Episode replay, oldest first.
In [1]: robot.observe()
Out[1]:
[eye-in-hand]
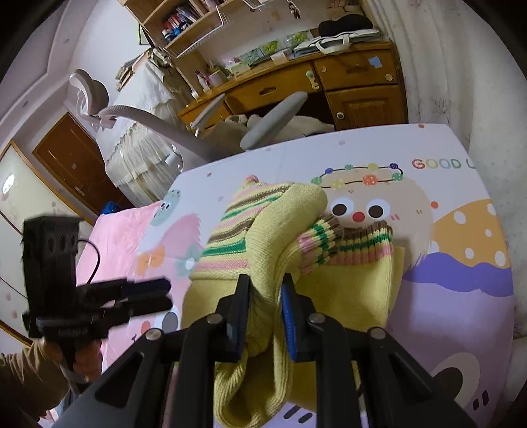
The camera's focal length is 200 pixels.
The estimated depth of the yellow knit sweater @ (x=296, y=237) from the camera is 131 mm.
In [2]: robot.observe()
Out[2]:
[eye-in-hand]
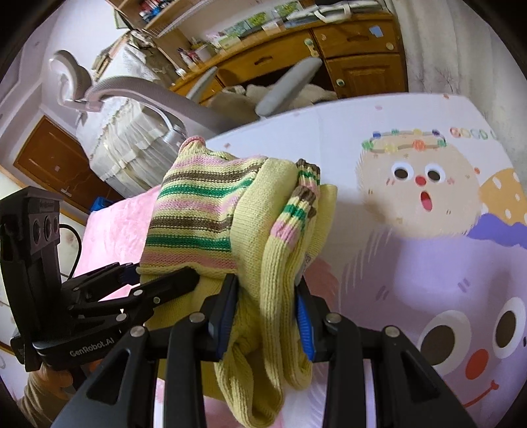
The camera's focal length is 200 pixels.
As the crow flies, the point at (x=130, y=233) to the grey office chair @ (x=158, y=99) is 629 mm.
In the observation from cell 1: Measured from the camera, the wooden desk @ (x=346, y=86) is 638 mm away.
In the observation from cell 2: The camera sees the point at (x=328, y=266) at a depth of 201 mm.
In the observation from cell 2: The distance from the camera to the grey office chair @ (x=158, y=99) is 295 mm.
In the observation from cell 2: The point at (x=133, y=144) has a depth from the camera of 1148 mm.
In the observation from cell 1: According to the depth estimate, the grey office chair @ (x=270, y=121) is 443 mm from the camera.
